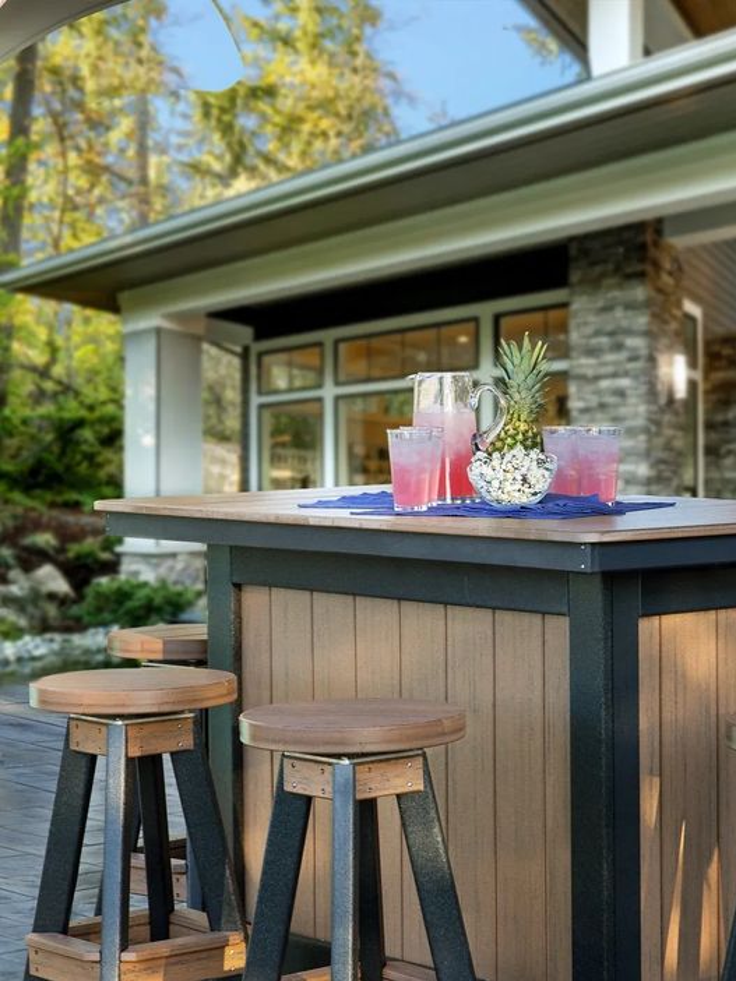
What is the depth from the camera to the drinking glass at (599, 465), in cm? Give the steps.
Opposite edges: (601, 427), (601, 502)
True size parallel to the image plane ≈ 15.9 cm
Size in the image = 502 − 427 = 75 px
Focal length ≈ 1440 px
Distance from the camera = focal length × true size / size in the image = 1440 × 15.9 / 75 = 305.3 cm
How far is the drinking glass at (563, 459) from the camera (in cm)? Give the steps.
Opposite edges: (560, 426), (562, 495)
True size parallel to the image plane ≈ 14.8 cm
Size in the image = √((562 − 560)² + (495 − 426)²) = 69 px
Distance from the camera = focal length × true size / size in the image = 1440 × 14.8 / 69 = 308.9 cm
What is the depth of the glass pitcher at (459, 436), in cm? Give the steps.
Opposite edges: (456, 371), (456, 501)
True size parallel to the image plane ≈ 27.5 cm
Size in the image = 501 − 371 = 130 px
Distance from the camera = focal length × true size / size in the image = 1440 × 27.5 / 130 = 304.6 cm
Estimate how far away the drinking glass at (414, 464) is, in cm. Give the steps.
Opposite edges: (413, 426), (419, 511)
True size parallel to the image plane ≈ 17.4 cm
Size in the image = √((419 − 413)² + (511 − 426)²) = 85 px
Distance from the camera = focal length × true size / size in the image = 1440 × 17.4 / 85 = 294.8 cm
